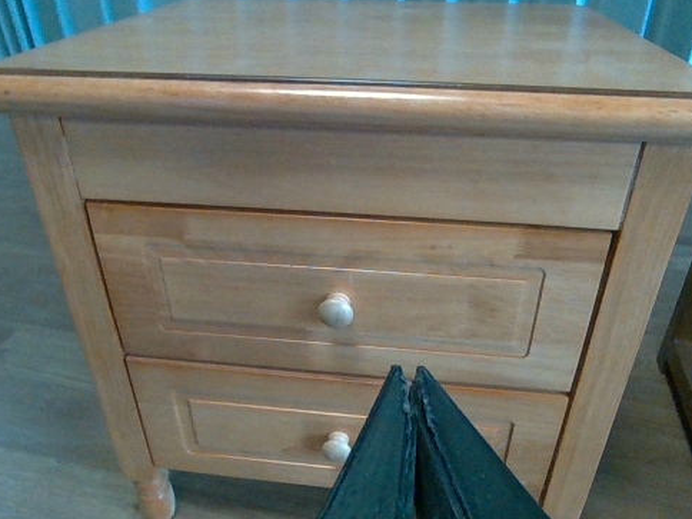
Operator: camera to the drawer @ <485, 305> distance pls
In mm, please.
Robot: 411 mm.
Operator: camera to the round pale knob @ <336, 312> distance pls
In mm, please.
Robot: 410 mm.
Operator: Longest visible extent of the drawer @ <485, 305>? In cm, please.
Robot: 36.3 cm.
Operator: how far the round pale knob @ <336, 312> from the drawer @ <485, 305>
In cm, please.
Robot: 10.7 cm.
